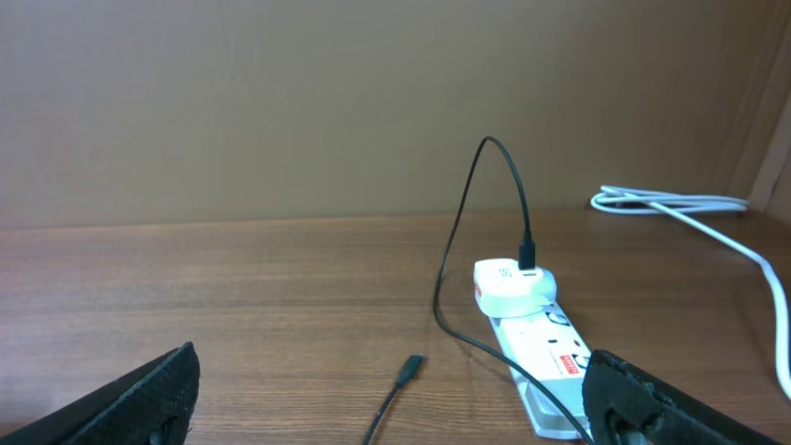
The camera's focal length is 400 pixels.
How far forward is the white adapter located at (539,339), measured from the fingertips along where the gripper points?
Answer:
Looks like 18.6 centimeters.
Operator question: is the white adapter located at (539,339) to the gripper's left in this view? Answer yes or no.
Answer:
no
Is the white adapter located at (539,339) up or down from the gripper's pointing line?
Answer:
Go down.
